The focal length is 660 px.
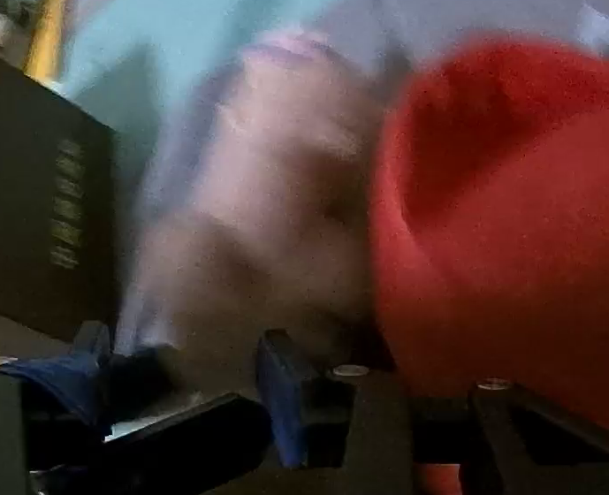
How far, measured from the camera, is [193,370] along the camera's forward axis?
144mm

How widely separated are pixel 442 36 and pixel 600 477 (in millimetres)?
231

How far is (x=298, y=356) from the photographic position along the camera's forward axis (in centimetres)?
12.8

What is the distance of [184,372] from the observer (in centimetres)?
14.3

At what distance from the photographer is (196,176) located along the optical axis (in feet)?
1.11

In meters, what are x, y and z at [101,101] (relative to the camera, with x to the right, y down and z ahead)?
(-0.153, -0.111, 0.474)

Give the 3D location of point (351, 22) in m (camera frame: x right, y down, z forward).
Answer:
(0.026, -0.111, 0.315)

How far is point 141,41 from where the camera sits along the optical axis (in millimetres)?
467

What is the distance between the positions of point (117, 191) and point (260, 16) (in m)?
0.14

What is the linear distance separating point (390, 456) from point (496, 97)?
3.61 inches

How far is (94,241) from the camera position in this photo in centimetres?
35.6

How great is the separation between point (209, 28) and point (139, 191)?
11.7cm

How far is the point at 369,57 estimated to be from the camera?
29.6 cm

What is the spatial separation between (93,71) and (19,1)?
0.974 feet

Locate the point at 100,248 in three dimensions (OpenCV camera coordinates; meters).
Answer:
(-0.114, 0.002, 0.358)

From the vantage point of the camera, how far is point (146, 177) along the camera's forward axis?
382mm

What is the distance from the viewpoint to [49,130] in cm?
37.6
